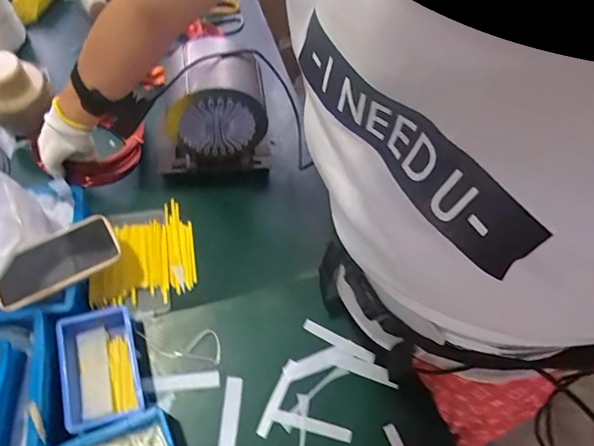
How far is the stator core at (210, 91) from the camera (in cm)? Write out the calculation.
Opposite edges: (218, 36), (219, 161)
Real size ~ 19.8 cm
Size in the image = sqrt((219 - 218)**2 + (161 - 36)**2) = 125 px
Focal length ~ 410 px
Distance = focal length * real size / size in the image = 410 * 19.8 / 125 = 64.9 cm
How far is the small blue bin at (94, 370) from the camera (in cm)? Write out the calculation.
Opposite edges: (88, 312), (106, 423)
Real size ~ 15.3 cm
Size in the image = sqrt((106 - 88)**2 + (423 - 312)**2) = 112 px
Distance = focal length * real size / size in the image = 410 * 15.3 / 112 = 56.0 cm
